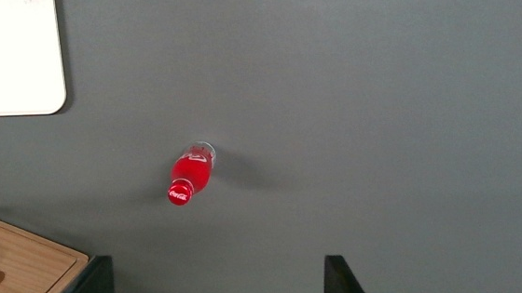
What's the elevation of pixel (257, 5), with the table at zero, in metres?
0.000 meters
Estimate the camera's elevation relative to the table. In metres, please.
0.593 meters
